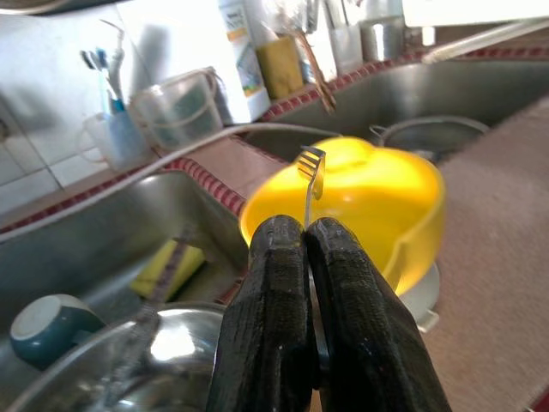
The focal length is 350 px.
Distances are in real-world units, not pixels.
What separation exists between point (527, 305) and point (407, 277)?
74mm

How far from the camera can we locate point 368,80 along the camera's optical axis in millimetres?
653

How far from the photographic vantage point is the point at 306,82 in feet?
2.17

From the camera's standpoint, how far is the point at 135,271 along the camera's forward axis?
53.0 cm

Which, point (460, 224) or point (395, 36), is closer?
point (460, 224)

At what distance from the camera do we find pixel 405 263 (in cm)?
14.9

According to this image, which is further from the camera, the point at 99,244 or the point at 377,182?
the point at 99,244

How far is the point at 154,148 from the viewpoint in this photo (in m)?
0.51

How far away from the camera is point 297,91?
0.64 meters

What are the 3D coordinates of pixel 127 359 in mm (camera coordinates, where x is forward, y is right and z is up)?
(190, -83, -86)

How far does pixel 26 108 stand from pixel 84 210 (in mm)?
168

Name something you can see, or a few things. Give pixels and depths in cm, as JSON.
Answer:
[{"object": "yellow bowl", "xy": [377, 202], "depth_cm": 21.9}, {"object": "fork", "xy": [310, 176], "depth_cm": 22.7}]

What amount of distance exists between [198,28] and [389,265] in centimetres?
46.9

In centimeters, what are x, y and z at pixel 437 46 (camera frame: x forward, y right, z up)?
(65.6, 30.7, 30.2)

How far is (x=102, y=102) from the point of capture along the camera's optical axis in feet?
1.55

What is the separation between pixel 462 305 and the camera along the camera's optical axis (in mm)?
184

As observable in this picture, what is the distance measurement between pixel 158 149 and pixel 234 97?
139 mm

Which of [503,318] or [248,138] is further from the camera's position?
[248,138]
